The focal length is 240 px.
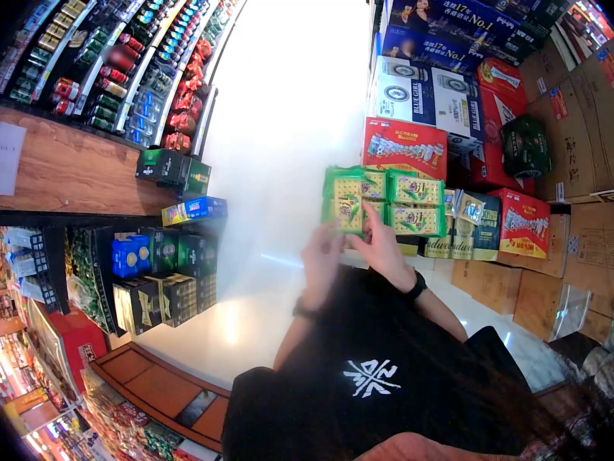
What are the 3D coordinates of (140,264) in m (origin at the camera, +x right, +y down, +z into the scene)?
(-0.882, 0.177, 1.016)

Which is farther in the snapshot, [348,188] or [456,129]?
[456,129]

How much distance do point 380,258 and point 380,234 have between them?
0.046m

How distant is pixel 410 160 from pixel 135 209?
5.172 ft

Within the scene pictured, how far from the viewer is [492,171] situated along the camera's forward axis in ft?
2.076

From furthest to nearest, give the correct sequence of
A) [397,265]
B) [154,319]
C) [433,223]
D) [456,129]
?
1. [154,319]
2. [456,129]
3. [433,223]
4. [397,265]

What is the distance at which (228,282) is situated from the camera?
1626 mm

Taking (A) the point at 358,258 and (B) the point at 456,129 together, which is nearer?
(A) the point at 358,258

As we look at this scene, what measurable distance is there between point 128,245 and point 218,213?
683 millimetres

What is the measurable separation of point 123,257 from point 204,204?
1.941 feet

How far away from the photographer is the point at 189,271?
1365 mm

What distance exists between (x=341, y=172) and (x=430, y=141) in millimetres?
395

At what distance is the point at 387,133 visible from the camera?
25.82 inches

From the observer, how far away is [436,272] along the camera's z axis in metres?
1.320

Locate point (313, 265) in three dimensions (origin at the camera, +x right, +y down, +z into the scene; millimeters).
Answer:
(13, 68, 457)

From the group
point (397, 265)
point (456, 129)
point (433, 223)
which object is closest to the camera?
point (397, 265)

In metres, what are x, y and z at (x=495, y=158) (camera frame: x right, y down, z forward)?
(0.688, -0.266, 0.630)

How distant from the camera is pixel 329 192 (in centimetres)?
48.0

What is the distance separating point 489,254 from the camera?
0.542 metres

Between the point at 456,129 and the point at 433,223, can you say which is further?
the point at 456,129

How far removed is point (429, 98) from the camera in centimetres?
63.5

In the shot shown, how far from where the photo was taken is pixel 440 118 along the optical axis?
0.630 metres

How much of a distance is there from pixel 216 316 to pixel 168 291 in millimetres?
666
